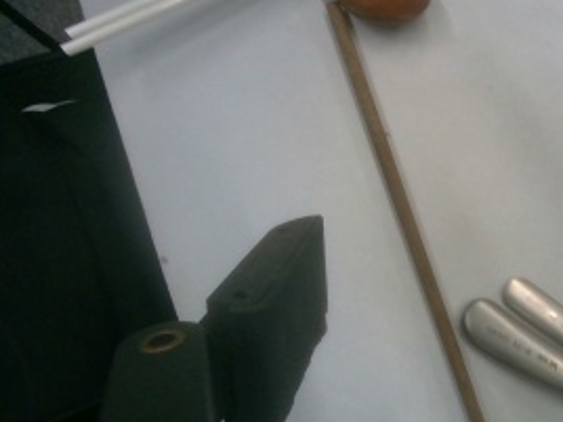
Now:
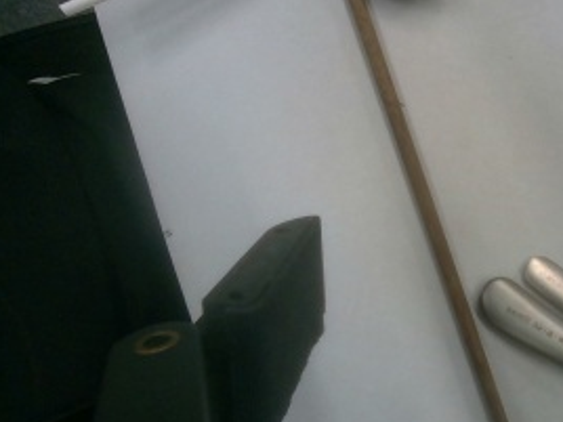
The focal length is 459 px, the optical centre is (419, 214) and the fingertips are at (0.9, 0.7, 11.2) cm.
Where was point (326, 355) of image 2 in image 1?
[314, 374]
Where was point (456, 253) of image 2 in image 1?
[439, 274]
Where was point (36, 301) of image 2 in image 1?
[30, 322]
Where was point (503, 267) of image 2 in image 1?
[483, 288]
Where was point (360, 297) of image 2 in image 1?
[347, 317]
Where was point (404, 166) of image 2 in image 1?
[389, 192]
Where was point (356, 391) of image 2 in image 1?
[342, 409]
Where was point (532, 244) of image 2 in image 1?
[512, 265]
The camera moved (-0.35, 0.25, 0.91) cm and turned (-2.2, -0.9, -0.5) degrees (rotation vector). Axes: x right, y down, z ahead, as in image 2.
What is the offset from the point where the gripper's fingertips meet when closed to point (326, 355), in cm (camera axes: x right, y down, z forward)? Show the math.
In image 1: (314, 374)
Lens distortion: small
Without the rotation = (314, 374) rotated by (2.2, 0.9, 0.5) degrees = (322, 353)
Shift in x = 322 - 326 = -4 px, too small to triangulate
Estimated depth ≈ 16.8 cm
Right of the camera = (x - centre x) × depth / focal length = (326 - 419) × 16.8 / 459 = -3.4 cm
Down from the camera = (y - centre y) × depth / focal length = (355 - 214) × 16.8 / 459 = 5.2 cm
Offset = (right, down, depth) - fingertips = (-3.4, 5.2, 16.8) - (0.9, 0.7, 11.2) = (-4.3, 4.5, 5.6) cm
Between the fingers? no
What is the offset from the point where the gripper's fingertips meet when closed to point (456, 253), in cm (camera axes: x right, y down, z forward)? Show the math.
In image 1: (439, 274)
Lens distortion: small
Without the rotation = (439, 274) rotated by (2.2, 0.9, 0.5) degrees = (446, 256)
Shift in x = 446 - 456 = -10 px
Pixels from centre = 446 - 419 = 27 px
Depth = (focal length × move right - pixels from centre × move ahead) / shift = (459 × (-0.35) - 27 × 0.91) / (-10) = (-160.65 - 24.57) / (-10) = -185.22 / (-10) = 18.5 cm
Right of the camera = (x - centre x) × depth / focal length = (456 - 419) × 18.5 / 459 = 1.5 cm
Down from the camera = (y - centre y) × depth / focal length = (253 - 214) × 18.5 / 459 = 1.6 cm
Offset = (right, down, depth) - fingertips = (1.5, 1.6, 18.5) - (0.9, 0.7, 11.2) = (0.6, 0.9, 7.3) cm
Between the fingers? no
